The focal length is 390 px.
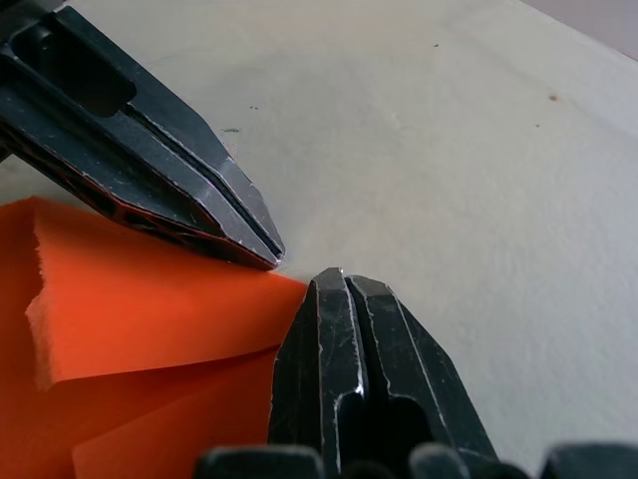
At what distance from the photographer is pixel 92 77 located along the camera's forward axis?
89mm

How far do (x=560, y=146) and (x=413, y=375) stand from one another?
118 mm

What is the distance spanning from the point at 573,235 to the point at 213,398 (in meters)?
0.11

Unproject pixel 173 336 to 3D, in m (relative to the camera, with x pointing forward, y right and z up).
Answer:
(0.088, -0.033, -0.023)

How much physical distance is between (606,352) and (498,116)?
0.09 metres

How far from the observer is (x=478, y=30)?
0.18 metres

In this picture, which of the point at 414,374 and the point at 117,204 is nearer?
the point at 414,374

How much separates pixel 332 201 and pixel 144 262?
0.06 m

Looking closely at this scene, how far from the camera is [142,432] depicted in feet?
0.25

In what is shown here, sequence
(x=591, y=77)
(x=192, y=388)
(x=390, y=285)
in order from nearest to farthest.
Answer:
(x=192, y=388) < (x=390, y=285) < (x=591, y=77)

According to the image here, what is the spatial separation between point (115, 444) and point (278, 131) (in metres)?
0.10

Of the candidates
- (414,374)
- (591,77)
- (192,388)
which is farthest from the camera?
(591,77)

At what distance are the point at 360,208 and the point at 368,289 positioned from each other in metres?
0.04

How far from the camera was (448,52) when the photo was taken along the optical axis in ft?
0.55

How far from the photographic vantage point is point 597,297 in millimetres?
105

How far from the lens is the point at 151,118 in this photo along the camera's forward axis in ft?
0.29

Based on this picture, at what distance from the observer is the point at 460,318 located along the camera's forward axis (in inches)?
3.95

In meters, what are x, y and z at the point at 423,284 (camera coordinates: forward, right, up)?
(0.107, 0.028, -0.013)

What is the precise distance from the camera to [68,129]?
8.5 centimetres

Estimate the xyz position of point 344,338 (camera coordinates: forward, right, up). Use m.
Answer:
(0.067, 0.004, -0.018)

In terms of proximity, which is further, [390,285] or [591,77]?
[591,77]

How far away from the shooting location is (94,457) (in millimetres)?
74

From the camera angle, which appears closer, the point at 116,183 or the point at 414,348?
the point at 414,348
